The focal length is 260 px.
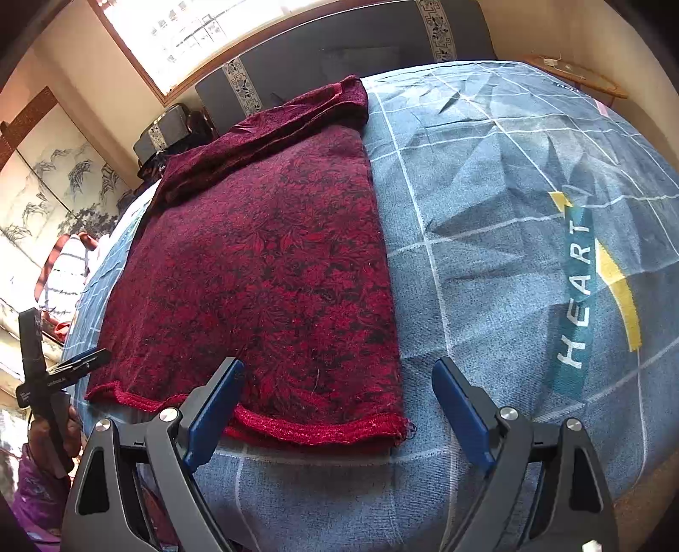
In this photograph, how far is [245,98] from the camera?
106.4cm

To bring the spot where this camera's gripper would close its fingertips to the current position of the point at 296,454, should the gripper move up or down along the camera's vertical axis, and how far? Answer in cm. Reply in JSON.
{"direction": "down", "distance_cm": 5.5}

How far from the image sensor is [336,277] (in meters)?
0.156

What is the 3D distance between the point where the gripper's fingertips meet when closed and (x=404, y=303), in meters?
0.051

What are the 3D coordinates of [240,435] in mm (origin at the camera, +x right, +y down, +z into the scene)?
(-60, 90, 134)

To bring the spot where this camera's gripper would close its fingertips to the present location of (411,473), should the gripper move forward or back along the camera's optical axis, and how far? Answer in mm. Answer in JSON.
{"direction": "back", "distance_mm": 33}

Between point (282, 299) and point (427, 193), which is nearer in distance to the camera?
point (282, 299)

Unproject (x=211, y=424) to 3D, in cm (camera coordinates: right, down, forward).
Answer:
(-4.4, 4.7, 7.3)

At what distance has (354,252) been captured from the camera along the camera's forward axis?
0.160m

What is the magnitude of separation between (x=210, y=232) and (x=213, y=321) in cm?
10.7

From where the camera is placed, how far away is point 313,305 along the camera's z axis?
0.500 feet

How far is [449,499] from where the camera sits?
0.082 metres

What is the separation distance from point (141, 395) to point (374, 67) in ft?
4.217

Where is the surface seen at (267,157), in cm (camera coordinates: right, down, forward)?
(-9.4, -17.4, 30.8)

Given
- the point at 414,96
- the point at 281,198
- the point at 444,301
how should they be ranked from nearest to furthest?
1. the point at 444,301
2. the point at 281,198
3. the point at 414,96

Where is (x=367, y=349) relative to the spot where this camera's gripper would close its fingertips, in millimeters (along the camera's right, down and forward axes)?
(13, -6, -5)

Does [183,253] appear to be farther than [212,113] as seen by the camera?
No

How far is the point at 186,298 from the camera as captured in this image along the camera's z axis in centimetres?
19.8

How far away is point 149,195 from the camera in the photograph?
0.585 meters

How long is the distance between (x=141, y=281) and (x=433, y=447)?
34.6cm

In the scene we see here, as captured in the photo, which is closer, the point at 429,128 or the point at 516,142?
the point at 516,142

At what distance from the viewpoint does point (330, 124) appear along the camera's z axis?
282 mm

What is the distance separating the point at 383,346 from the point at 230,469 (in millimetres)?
125

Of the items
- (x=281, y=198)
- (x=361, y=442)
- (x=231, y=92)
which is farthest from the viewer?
(x=231, y=92)

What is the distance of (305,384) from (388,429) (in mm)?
52

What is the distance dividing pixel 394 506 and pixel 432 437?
1.55 inches

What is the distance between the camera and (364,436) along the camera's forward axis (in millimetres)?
95
